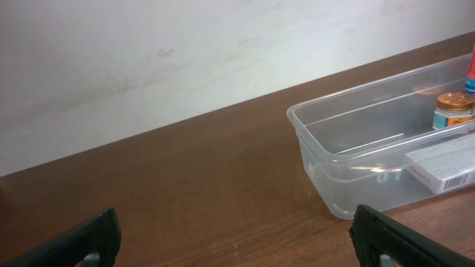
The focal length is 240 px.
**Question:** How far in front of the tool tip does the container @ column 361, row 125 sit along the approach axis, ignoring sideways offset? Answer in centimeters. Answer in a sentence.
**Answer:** The gripper's remaining advance to be level with the container @ column 361, row 125 is 24.8 cm.

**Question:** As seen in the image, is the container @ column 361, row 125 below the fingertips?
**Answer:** No.

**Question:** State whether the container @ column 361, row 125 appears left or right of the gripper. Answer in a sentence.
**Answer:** Aligning the TCP with the container @ column 361, row 125 requires a shift to the right.

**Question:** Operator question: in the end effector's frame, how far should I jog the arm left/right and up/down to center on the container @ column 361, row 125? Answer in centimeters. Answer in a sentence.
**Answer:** The sideways and vertical offset from the gripper's axis to the container @ column 361, row 125 is 17.9 cm to the right and 7.0 cm down.

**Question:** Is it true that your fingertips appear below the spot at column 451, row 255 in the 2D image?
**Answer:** No.

